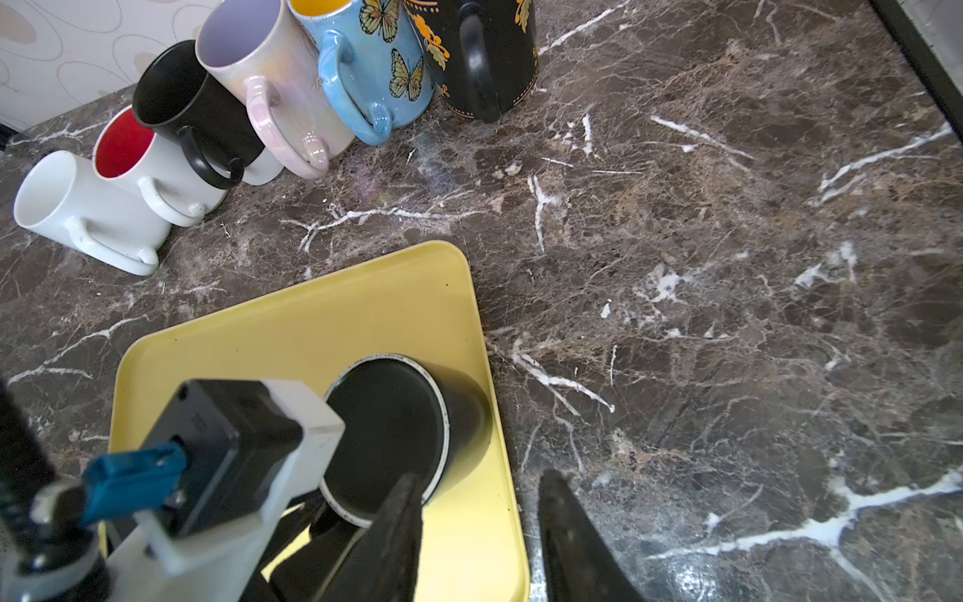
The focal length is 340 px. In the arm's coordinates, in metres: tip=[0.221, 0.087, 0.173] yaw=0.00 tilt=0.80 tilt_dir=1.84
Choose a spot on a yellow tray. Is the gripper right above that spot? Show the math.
Yellow tray: at (399, 304)
Spot straight below the gripper: (538, 439)
Offset right in the image ≈ -0.115 m
Offset up in the image ≈ 0.104 m
Image right, in the arm's axes = (cos(yaw), sin(yaw)) = (cos(0.00), sin(0.00)) = (1.000, 0.000)
Image up, in the arm's axes = (-sin(yaw), cos(yaw)) = (0.000, 1.000)
Move = offset right · image right + offset up · image up = -0.115 · (1.000, 0.000) + 0.104 · (0.000, 1.000) = (-0.115, 0.104) m
Target = tip + move = (0.221, 0.087) + (-0.115, 0.104) = (0.106, 0.191) m
Distance to move = √((-0.115)² + 0.104²) = 0.155 m
Lined up (within 0.02 m)? 0.155 ≥ 0.02, so no
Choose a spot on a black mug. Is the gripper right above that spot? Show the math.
Black mug: at (188, 118)
Spot straight below the gripper: (538, 439)
Offset right in the image ≈ -0.275 m
Offset up in the image ≈ 0.247 m
Image right, in the arm's axes = (cos(yaw), sin(yaw)) = (cos(0.00), sin(0.00)) = (1.000, 0.000)
Image up, in the arm's axes = (-sin(yaw), cos(yaw)) = (0.000, 1.000)
Move = offset right · image right + offset up · image up = -0.275 · (1.000, 0.000) + 0.247 · (0.000, 1.000) = (-0.275, 0.247) m
Target = tip + move = (0.221, 0.087) + (-0.275, 0.247) = (-0.054, 0.334) m
Distance to move = √((-0.275)² + 0.247²) = 0.370 m
Lined up (within 0.02 m)? 0.370 ≥ 0.02, so no
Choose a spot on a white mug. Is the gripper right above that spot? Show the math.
White mug: at (142, 161)
Spot straight below the gripper: (538, 439)
Offset right in the image ≈ -0.350 m
Offset up in the image ≈ 0.231 m
Image right, in the arm's axes = (cos(yaw), sin(yaw)) = (cos(0.00), sin(0.00)) = (1.000, 0.000)
Image up, in the arm's axes = (-sin(yaw), cos(yaw)) = (0.000, 1.000)
Move = offset right · image right + offset up · image up = -0.350 · (1.000, 0.000) + 0.231 · (0.000, 1.000) = (-0.350, 0.231) m
Target = tip + move = (0.221, 0.087) + (-0.350, 0.231) = (-0.129, 0.318) m
Distance to move = √((-0.350)² + 0.231²) = 0.419 m
Lined up (within 0.02 m)? 0.419 ≥ 0.02, so no
